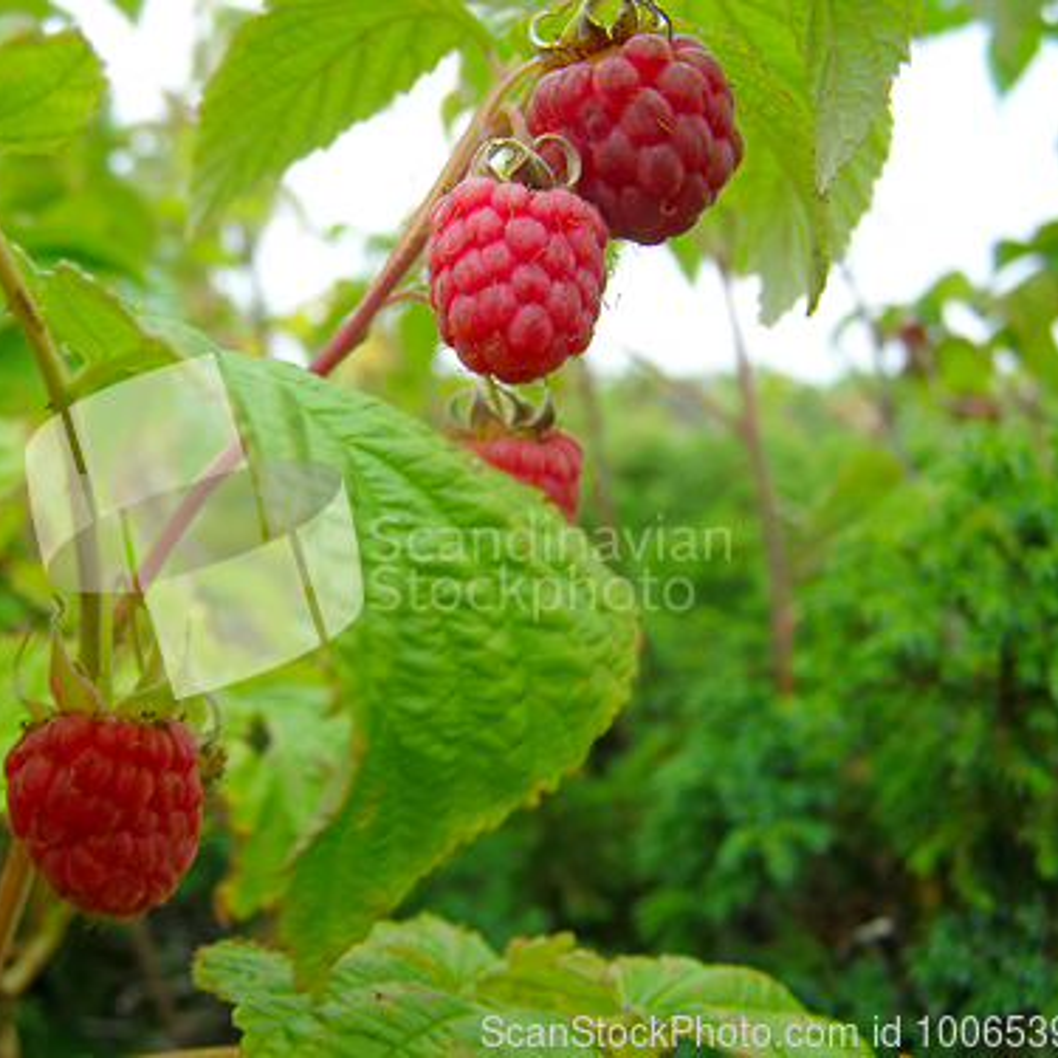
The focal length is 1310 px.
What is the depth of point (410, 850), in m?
0.102
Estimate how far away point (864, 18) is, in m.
0.126
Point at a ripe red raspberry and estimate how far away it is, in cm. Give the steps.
Position in the image: (644, 134)
Endpoints: (585, 63), (703, 210)
Apparent size = √((703 - 585)² + (210 - 63)²) = 189 px
Physical size ≈ 1.9 cm
Distance = focal length · physical size / apparent size = 1310 · 1.9 / 189 = 13.2 cm
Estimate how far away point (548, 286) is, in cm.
12.4
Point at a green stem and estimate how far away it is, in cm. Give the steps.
Position in the image: (416, 229)
Endpoints: (323, 373), (529, 60)
Apparent size = √((529 - 323)² + (373 - 60)²) = 375 px
Physical size ≈ 4.2 cm
Distance = focal length · physical size / apparent size = 1310 · 4.2 / 375 = 14.7 cm
